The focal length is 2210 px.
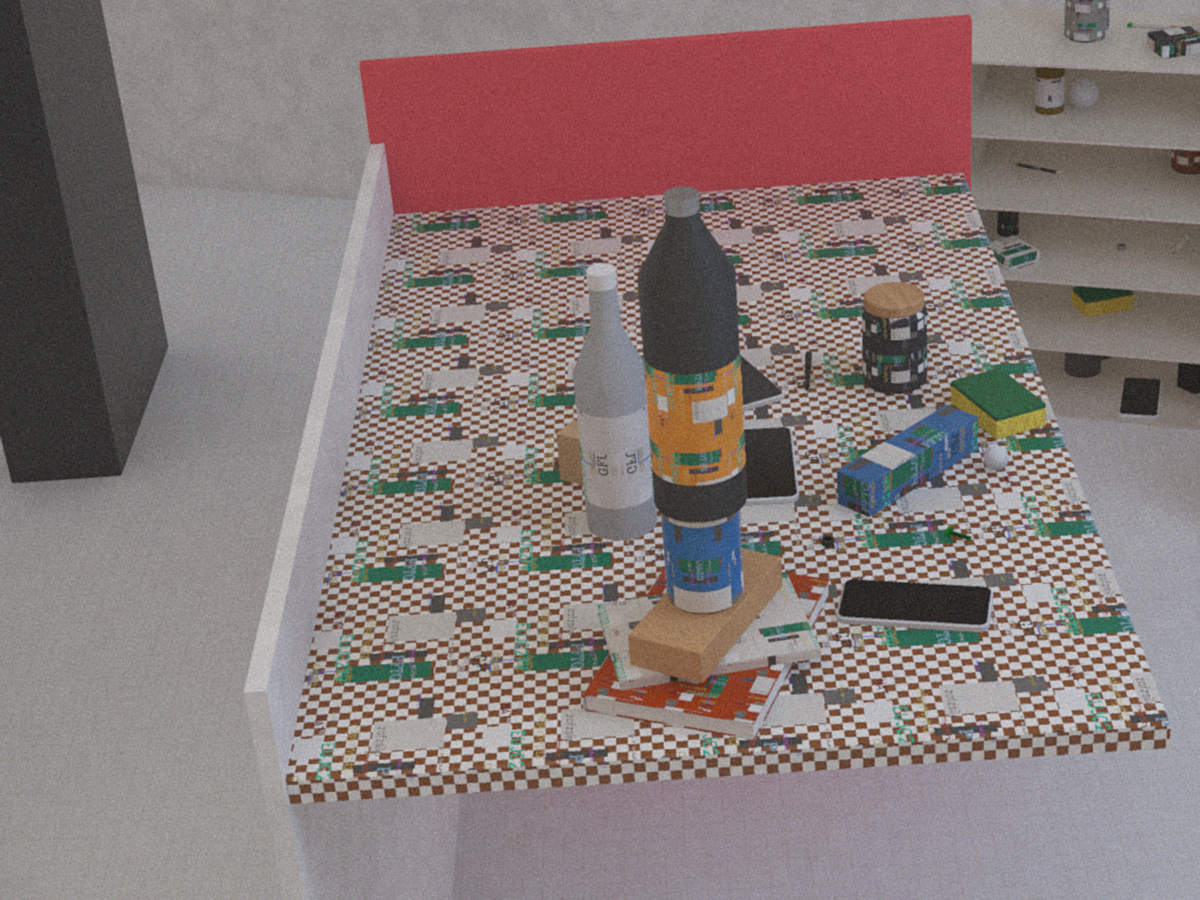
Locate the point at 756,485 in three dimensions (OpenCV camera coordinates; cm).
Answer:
(17.1, 3.9, 242.0)

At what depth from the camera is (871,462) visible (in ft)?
7.792

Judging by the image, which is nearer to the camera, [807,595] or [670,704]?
[670,704]

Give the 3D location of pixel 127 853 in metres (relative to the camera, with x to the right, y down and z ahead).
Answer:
(-0.737, 0.629, 3.449)

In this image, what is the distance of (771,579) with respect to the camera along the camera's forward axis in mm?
2176

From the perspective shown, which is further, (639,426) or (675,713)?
(639,426)

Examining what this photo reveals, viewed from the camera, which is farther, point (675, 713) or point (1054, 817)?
point (1054, 817)

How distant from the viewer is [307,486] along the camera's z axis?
2.292 m

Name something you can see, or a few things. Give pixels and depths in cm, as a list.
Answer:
- box (707, 635): 207.9 cm
- bottle (692, 368): 196.5 cm

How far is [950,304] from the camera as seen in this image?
9.125 feet

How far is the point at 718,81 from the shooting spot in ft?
10.061

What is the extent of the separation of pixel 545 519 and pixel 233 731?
146.6 centimetres

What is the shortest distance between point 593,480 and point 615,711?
1.068ft

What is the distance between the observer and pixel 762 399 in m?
2.588

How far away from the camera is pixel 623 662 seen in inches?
83.19

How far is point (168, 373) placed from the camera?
4875 millimetres

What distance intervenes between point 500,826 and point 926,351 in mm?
1227

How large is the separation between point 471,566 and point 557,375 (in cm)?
42.7
